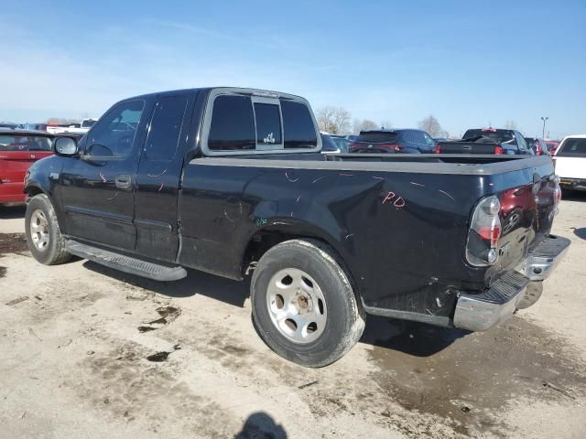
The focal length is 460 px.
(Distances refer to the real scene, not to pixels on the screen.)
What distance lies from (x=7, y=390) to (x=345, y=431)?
7.06 ft

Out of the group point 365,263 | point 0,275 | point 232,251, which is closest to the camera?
point 365,263

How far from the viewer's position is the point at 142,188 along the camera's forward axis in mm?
4078

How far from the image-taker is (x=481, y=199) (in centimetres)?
251

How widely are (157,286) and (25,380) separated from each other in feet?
6.40

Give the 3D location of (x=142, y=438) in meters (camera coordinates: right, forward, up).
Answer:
(-0.82, 2.52, -1.20)

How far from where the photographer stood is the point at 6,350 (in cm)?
345

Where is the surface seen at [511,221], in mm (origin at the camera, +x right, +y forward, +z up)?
(1350, 2844, -14)

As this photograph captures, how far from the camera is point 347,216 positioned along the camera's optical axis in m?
2.94

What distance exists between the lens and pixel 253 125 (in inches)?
169

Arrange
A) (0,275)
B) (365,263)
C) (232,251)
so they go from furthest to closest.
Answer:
1. (0,275)
2. (232,251)
3. (365,263)

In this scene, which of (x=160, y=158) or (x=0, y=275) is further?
(x=0, y=275)

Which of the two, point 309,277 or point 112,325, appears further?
point 112,325

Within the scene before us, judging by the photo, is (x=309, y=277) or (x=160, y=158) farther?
(x=160, y=158)

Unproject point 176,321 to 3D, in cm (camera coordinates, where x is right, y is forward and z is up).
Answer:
(-103, 406, -90)

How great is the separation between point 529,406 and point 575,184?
1057cm

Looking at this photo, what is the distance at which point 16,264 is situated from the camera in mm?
5625

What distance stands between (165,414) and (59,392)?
0.76 meters

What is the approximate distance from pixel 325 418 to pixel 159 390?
1.08 m

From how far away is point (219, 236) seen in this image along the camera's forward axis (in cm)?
363

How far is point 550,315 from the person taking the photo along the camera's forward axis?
14.3 ft

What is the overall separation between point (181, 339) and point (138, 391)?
767mm

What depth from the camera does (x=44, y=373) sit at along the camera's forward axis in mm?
3145
